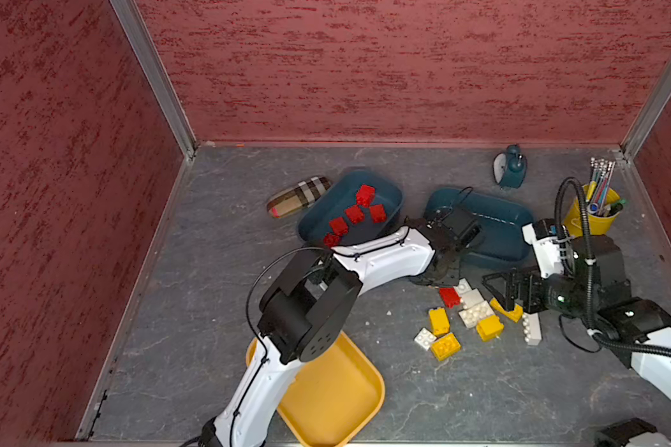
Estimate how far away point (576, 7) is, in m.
0.980
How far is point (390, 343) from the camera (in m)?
0.897
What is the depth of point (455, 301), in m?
0.944
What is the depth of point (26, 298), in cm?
71.4
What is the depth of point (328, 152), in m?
1.246
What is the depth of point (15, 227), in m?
0.692
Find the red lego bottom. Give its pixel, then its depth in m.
(365, 194), 1.098 m
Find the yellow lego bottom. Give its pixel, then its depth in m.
(444, 347), 0.888 m
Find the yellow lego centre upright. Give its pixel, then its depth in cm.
(439, 321), 90.0 cm
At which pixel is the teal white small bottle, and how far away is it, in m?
(509, 167), 1.103 m
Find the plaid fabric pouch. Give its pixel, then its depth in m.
(297, 196), 1.096 m
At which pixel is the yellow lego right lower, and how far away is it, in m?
(490, 327), 0.899 m
